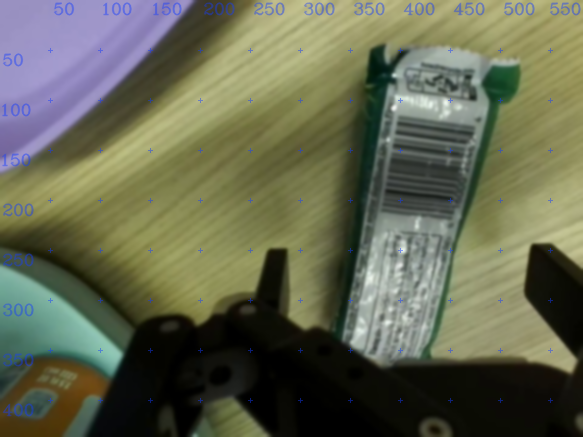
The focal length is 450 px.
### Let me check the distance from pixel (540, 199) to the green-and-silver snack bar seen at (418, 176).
Approximately 7.1 centimetres.

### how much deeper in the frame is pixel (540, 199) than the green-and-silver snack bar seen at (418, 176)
Approximately 3.5 centimetres.

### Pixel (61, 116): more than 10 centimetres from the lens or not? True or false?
True.

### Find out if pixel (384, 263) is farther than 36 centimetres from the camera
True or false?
False.

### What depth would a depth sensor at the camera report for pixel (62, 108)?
Approximately 15.9 centimetres.

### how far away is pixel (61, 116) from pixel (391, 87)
Approximately 10.3 centimetres.

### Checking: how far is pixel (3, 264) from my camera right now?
Approximately 16.1 centimetres.

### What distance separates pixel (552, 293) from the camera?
Approximately 13.8 centimetres.

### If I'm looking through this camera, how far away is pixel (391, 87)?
Approximately 13.2 centimetres.

